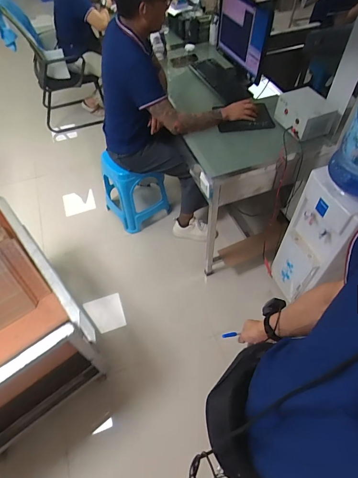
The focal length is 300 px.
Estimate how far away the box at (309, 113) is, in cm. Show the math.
Edges: (280, 94), (328, 132)
Actual span ≈ 27.1 cm
Span in pixels = sqrt((328 - 280)^2 + (132 - 94)^2) = 61 px
Distance from the camera = focal length * actual span / span in pixels = 300 * 27.1 / 61 = 133.3 cm
